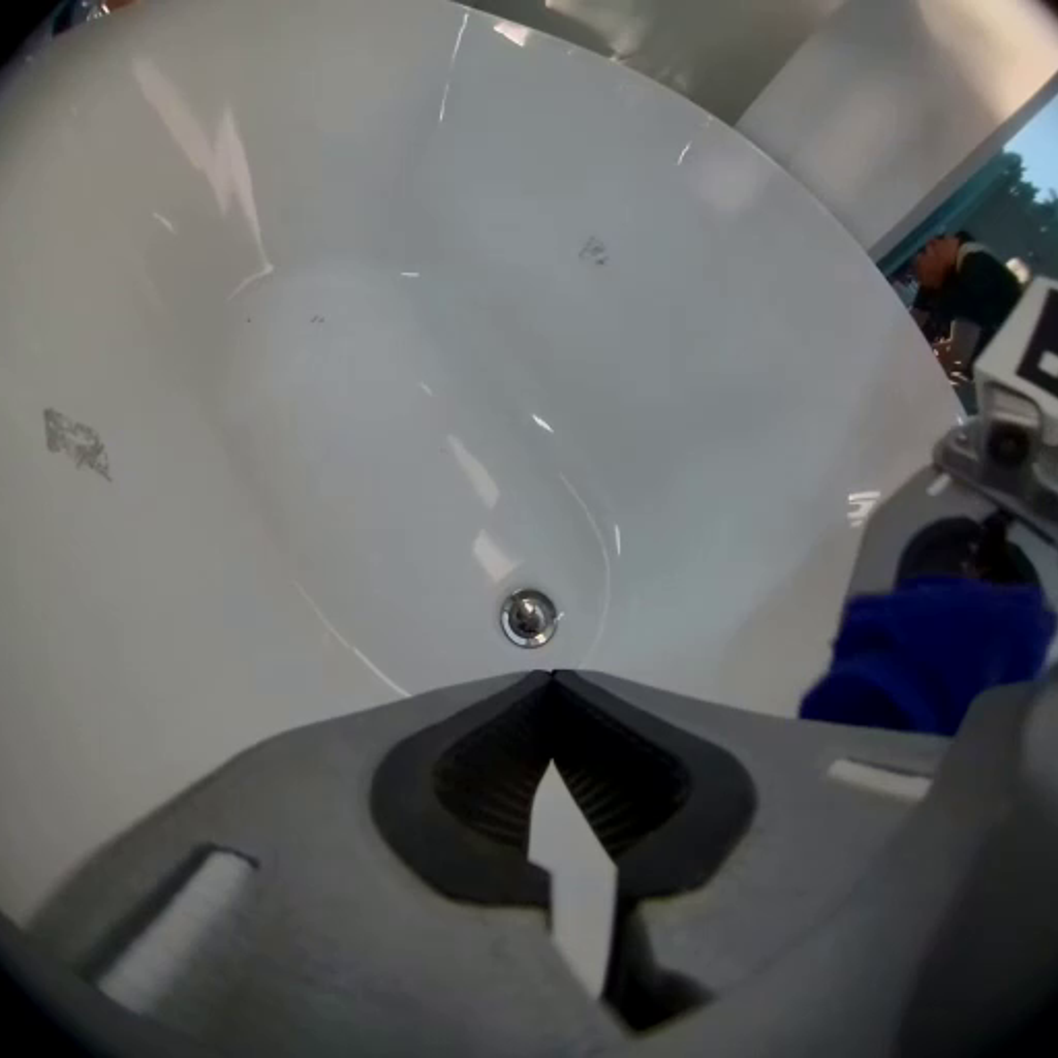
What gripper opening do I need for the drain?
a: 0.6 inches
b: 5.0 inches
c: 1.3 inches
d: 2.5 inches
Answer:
d
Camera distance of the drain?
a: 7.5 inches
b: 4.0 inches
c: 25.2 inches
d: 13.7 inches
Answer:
d
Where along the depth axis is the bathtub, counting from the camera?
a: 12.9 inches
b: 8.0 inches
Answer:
a
